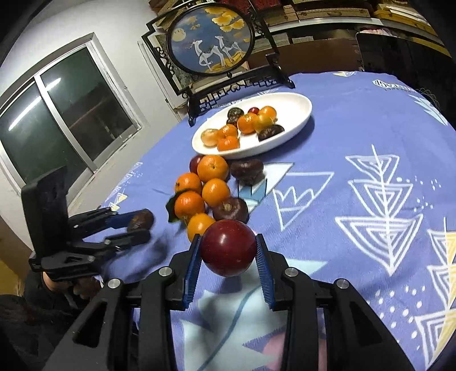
For the red fruit at (228,244), is its width over 0.062m? (yes/no)
No
Which is further into the scene, the white plate at (293,107) or the red fruit at (228,244)?
white plate
